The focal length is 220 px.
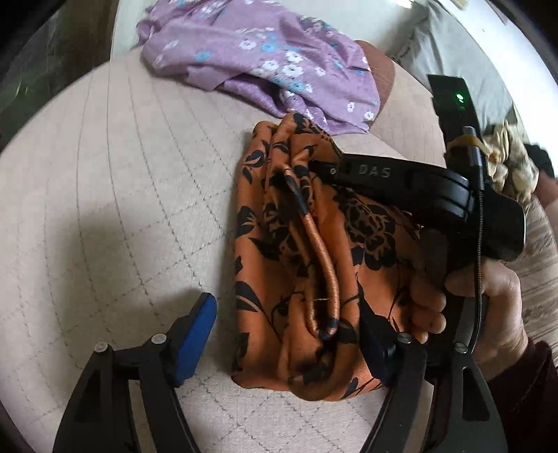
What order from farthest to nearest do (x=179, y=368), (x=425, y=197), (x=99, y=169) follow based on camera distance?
(x=99, y=169), (x=425, y=197), (x=179, y=368)

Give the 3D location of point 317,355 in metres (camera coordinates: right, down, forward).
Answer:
(0.018, 0.051, 0.084)

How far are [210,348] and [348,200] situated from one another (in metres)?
0.128

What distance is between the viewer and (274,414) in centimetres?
10.5

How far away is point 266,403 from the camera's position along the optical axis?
107 millimetres

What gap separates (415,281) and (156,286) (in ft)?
0.559

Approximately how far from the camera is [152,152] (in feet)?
0.538

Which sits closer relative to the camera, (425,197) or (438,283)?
(425,197)

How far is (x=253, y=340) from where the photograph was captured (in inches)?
3.94

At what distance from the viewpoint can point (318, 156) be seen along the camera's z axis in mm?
168

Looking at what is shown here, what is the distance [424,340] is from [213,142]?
0.256 metres

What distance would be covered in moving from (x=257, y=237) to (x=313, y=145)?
0.097 metres

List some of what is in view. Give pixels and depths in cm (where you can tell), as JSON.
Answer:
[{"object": "quilted beige cushion", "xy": [114, 194], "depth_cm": 13.2}, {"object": "grey pillow", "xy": [464, 59]}]

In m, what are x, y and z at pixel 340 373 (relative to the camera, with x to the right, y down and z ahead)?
(0.026, 0.056, 0.075)

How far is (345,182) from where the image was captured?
122mm

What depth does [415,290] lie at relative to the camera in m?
0.120

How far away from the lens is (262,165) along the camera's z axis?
18.2cm

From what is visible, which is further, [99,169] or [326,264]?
[99,169]
